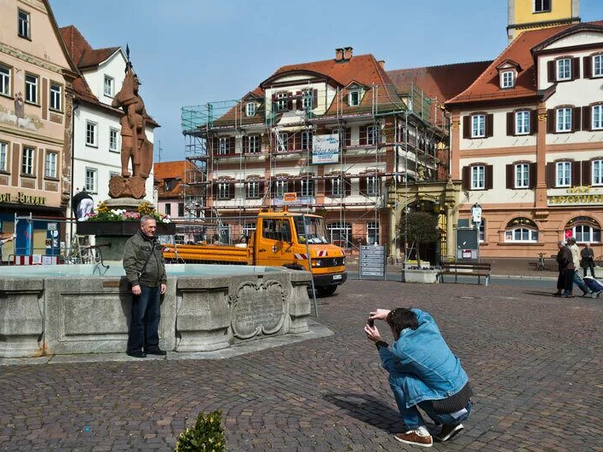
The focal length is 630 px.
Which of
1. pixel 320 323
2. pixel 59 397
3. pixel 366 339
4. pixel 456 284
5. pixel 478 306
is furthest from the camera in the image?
pixel 456 284

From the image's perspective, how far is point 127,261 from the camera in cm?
725

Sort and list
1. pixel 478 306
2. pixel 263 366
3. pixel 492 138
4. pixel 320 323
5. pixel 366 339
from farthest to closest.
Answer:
1. pixel 492 138
2. pixel 478 306
3. pixel 320 323
4. pixel 366 339
5. pixel 263 366

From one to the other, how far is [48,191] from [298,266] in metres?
19.6

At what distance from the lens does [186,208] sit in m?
51.3

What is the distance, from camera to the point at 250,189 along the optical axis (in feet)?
163

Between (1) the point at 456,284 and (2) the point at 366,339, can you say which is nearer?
(2) the point at 366,339

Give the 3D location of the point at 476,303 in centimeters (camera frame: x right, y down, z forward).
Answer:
(443, 196, 1596)

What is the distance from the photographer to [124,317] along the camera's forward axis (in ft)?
25.1

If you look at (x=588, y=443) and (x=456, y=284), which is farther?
(x=456, y=284)

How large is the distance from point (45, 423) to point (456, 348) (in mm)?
5951

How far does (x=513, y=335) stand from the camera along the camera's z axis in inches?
414

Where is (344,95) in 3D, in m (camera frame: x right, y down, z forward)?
(3.28, -9.93, 47.93)

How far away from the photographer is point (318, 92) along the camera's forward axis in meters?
48.4

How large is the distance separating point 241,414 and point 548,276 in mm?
28791

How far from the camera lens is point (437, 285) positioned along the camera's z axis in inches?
891

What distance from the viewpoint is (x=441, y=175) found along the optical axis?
178 ft

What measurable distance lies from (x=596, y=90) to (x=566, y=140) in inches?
137

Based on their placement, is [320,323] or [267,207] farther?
[267,207]

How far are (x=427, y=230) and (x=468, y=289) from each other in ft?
64.1

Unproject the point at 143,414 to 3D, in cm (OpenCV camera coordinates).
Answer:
(-134, 160, 532)

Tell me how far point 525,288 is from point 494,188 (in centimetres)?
2068

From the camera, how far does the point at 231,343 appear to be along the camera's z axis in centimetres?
834
